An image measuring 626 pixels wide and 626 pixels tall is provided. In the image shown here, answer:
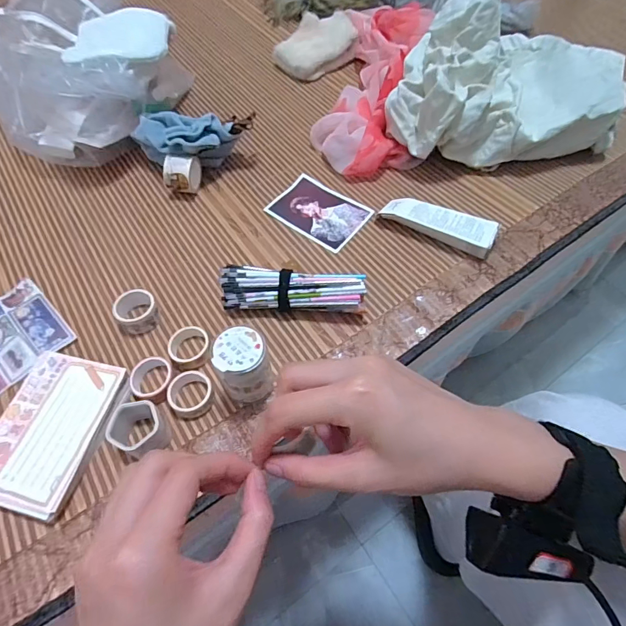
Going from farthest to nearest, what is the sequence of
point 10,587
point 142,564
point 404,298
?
1. point 404,298
2. point 10,587
3. point 142,564

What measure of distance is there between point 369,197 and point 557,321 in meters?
0.652

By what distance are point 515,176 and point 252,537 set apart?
481 millimetres

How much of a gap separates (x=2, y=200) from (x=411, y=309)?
1.644 feet

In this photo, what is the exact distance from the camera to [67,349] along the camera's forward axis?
40.5 cm

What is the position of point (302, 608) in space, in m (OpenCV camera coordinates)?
(-0.016, 0.461, 0.675)

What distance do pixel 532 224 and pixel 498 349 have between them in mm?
457

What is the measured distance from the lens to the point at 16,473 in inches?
13.12

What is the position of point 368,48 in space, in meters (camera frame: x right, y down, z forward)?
(0.084, -0.399, 0.617)

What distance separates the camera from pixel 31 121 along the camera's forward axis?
50.0cm

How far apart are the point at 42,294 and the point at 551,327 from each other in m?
0.930

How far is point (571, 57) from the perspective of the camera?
531mm

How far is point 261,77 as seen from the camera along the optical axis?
2.083ft

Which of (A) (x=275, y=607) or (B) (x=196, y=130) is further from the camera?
(A) (x=275, y=607)

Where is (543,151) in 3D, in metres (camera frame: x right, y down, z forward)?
(0.278, -0.196, 0.491)

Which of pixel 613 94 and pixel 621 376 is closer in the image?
pixel 613 94

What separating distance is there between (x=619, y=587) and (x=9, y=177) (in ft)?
2.369

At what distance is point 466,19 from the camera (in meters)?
0.444

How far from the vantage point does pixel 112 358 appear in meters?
0.400

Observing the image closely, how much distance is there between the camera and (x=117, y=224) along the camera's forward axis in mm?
500

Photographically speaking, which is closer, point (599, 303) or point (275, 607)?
point (275, 607)

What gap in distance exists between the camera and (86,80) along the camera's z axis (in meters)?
0.449

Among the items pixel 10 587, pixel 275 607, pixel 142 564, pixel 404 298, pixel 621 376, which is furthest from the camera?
pixel 621 376
